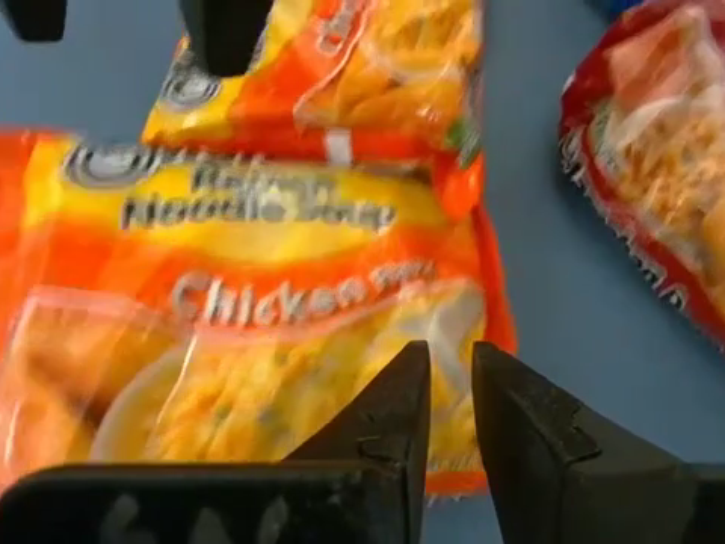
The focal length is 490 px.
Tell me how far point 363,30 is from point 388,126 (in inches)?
1.36

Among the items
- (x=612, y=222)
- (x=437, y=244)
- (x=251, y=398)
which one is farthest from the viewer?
(x=612, y=222)

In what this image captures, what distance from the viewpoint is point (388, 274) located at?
0.125 meters

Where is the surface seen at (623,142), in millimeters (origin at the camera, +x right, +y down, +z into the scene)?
(80, -40, 144)

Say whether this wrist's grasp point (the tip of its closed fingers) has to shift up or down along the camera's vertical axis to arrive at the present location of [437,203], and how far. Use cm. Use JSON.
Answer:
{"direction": "up", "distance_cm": 4.0}

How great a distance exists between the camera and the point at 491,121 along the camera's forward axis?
180 mm

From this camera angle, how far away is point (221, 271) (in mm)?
119

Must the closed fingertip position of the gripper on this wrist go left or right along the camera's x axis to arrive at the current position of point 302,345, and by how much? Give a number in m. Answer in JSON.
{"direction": "left", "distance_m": 0.033}

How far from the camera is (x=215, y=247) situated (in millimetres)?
121

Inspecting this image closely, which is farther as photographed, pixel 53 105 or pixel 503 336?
pixel 53 105

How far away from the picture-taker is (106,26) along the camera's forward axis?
0.202 m

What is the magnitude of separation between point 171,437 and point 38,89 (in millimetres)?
158

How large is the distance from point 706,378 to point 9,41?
0.915 feet

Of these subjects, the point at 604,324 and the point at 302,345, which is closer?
the point at 302,345

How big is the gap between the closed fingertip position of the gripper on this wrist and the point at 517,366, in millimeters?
21

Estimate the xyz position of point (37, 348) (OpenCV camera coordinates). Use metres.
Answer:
(-0.067, 0.016, 0.106)

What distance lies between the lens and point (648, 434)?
0.459ft

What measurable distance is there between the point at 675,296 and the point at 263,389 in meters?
0.129

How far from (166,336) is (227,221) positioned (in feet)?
0.103

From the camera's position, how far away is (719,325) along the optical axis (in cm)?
13.9

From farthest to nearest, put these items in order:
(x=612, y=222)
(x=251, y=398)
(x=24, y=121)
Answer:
1. (x=24, y=121)
2. (x=612, y=222)
3. (x=251, y=398)

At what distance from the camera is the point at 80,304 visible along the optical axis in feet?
0.365

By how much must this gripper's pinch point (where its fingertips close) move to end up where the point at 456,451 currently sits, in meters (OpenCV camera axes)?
(0.002, 0.022, 0.006)

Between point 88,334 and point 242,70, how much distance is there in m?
0.066

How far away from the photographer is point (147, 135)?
0.512ft

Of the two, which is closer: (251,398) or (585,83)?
(251,398)

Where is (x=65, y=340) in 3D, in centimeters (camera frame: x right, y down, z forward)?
(-6.2, 1.4, 10.7)
